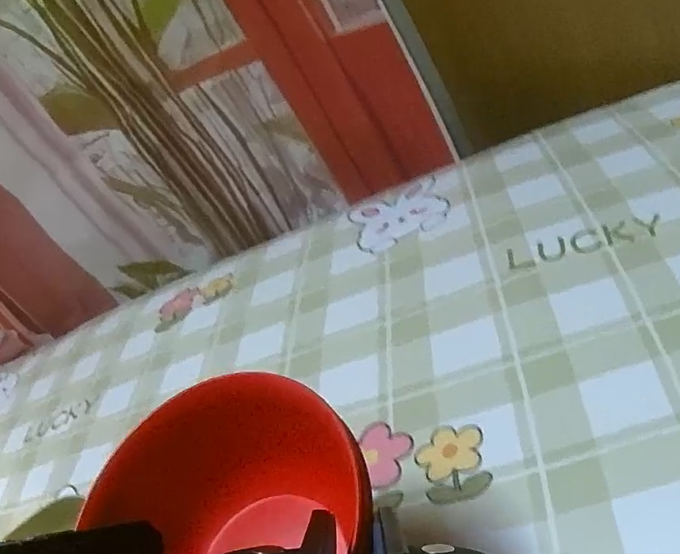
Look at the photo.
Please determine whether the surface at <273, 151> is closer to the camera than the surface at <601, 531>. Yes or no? No
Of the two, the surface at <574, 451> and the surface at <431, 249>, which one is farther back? surface at <431, 249>
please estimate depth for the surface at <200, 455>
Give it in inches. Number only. 8.2
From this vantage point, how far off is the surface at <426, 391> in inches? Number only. 11.5
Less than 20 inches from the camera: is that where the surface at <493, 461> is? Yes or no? Yes
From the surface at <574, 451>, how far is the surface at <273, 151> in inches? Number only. 15.5
